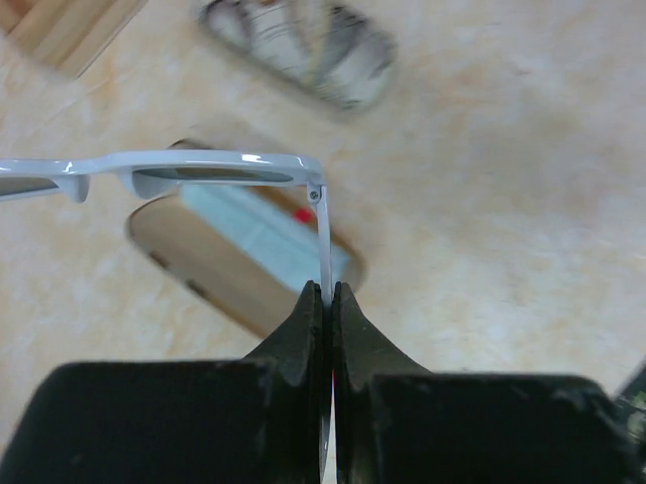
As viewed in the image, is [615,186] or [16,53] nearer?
[615,186]

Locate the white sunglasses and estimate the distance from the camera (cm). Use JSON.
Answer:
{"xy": [182, 166], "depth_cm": 11.1}

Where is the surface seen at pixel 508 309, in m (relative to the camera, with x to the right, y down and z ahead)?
(0.125, 0.046, 0.272)

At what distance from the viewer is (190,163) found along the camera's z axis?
0.109 meters

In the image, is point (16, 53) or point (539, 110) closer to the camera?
point (539, 110)

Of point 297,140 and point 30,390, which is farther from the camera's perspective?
point 30,390

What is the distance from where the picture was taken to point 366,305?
288mm

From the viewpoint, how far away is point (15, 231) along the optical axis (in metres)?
0.339

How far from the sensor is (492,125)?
273 millimetres

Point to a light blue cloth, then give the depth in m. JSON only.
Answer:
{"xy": [252, 226], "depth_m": 0.287}

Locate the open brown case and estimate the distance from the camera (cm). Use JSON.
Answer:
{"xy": [217, 276], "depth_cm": 27.6}

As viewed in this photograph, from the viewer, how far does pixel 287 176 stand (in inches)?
5.29

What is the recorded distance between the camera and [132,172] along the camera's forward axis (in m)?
0.115

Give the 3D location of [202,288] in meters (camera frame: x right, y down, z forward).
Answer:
(-0.081, 0.030, 0.252)

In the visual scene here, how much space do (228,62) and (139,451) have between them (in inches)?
12.69

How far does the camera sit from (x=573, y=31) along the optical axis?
26.3 cm

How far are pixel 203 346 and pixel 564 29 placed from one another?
34.7 centimetres

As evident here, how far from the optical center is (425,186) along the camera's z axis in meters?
0.281

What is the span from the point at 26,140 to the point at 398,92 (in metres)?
0.315

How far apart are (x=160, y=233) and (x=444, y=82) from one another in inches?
8.90
